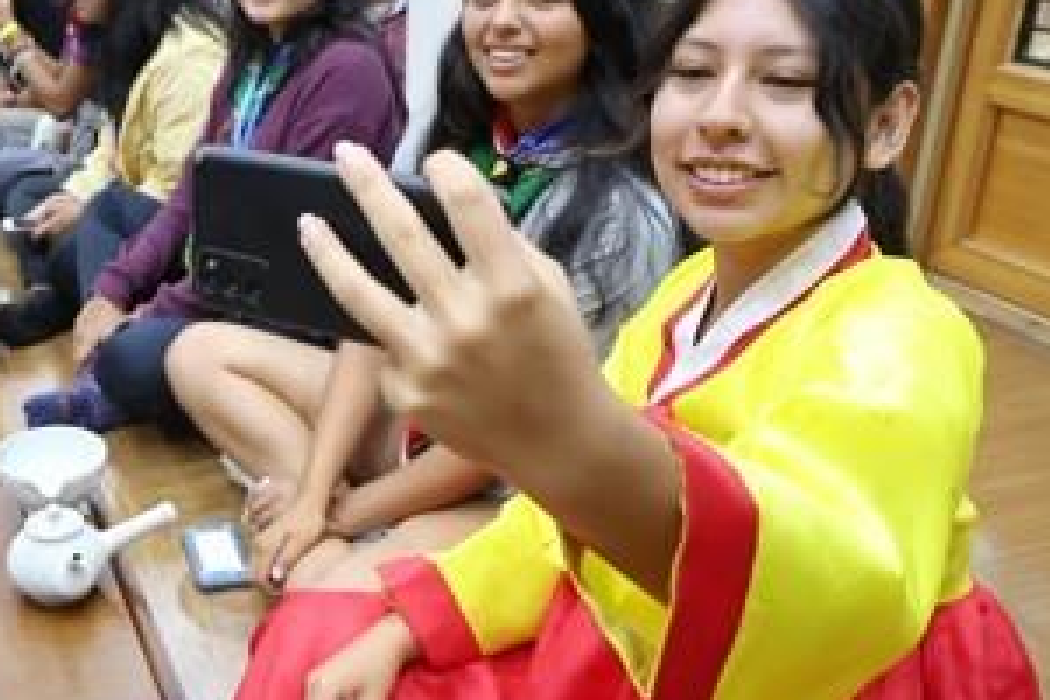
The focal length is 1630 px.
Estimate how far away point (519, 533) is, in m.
1.16
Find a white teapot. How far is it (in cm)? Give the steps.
Location: (71, 551)
Edges: (12, 575), (176, 512)
Apparent size = √((176 - 12)² + (575 - 512)²) = 176 px
Actual size ≈ 14.3 cm
Depth = focal length · actual size / apparent size = 1630 · 14.3 / 176 = 132.4 cm
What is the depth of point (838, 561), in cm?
77.2
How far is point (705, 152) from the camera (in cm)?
94.0
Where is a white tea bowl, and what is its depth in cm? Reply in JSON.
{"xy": [50, 463], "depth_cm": 148.0}
